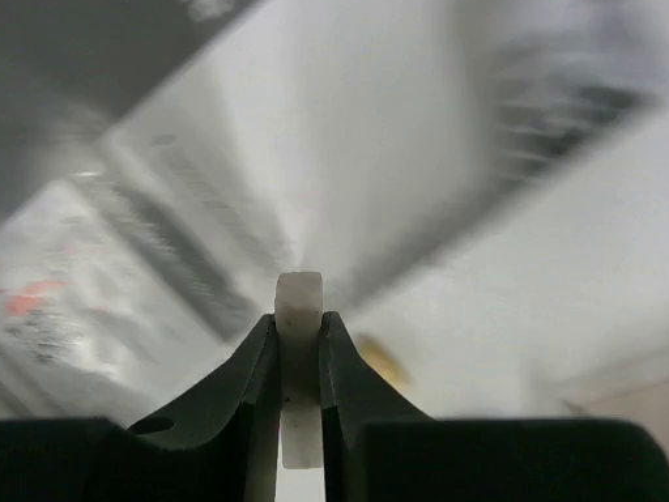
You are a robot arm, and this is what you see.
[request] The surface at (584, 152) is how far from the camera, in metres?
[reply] 0.195 m
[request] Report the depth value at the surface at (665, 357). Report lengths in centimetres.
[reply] 23.7 cm
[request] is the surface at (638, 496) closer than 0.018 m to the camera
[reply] No
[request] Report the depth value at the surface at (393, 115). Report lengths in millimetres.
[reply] 161 mm
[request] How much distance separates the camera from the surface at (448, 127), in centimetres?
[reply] 16.8 cm
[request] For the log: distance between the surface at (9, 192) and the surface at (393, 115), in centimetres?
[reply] 12.3 cm
